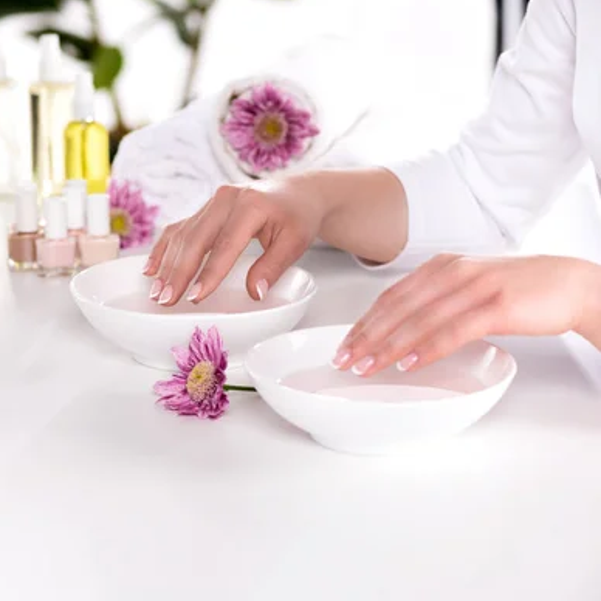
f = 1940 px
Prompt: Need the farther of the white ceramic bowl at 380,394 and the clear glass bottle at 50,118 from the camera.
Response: It would be the clear glass bottle.

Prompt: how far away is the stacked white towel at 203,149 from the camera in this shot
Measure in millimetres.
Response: 1599 mm or so.

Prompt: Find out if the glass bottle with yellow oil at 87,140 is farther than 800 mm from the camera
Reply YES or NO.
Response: YES

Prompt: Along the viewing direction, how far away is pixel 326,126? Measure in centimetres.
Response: Maybe 155.9 cm.

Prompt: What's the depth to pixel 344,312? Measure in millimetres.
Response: The depth is 1372 mm.

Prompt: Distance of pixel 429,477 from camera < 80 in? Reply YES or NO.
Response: YES

